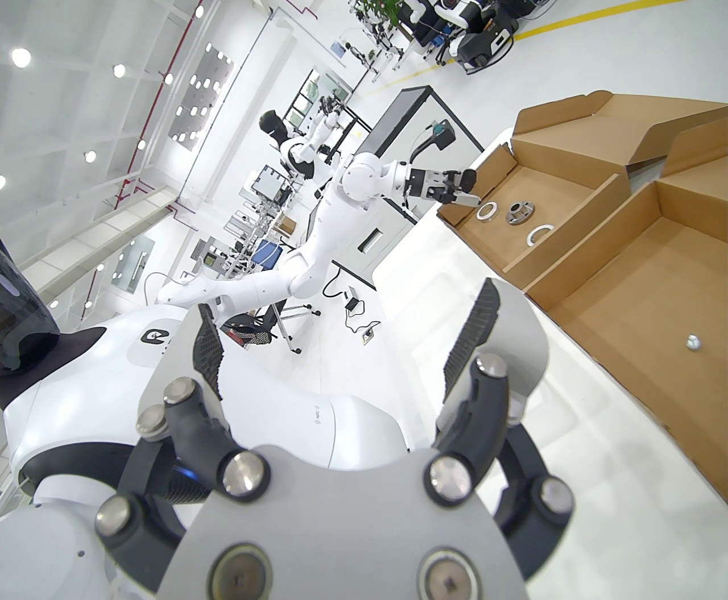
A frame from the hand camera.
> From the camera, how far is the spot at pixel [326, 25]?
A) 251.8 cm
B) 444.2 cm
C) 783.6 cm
B) 444.2 cm
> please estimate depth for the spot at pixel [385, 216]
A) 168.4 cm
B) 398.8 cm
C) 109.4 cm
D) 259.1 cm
C) 109.4 cm
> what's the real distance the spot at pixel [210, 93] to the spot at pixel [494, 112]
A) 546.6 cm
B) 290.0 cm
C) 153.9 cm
A) 546.6 cm
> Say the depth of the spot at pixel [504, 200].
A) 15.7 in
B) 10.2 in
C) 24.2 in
C) 24.2 in
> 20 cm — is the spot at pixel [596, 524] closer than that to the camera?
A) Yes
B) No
B) No
